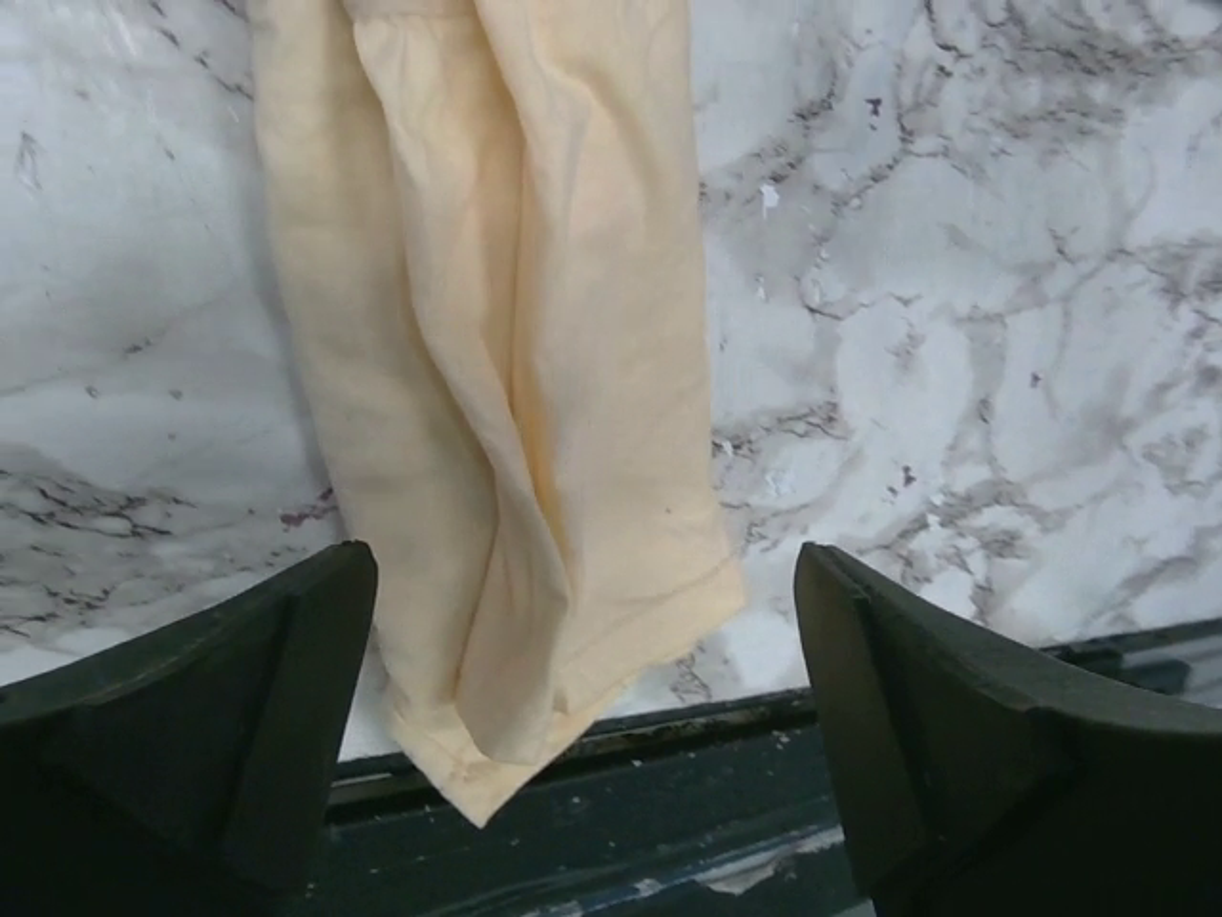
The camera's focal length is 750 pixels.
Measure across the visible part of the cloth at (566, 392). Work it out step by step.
Physical size ~ 10.4 cm
Edge pixels: (315, 416), (706, 380)
Apparent size = sqrt((706 - 315)**2 + (416 - 380)**2) = 393 px
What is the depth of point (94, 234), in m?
0.143
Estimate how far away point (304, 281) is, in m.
0.162
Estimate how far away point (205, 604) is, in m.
0.177
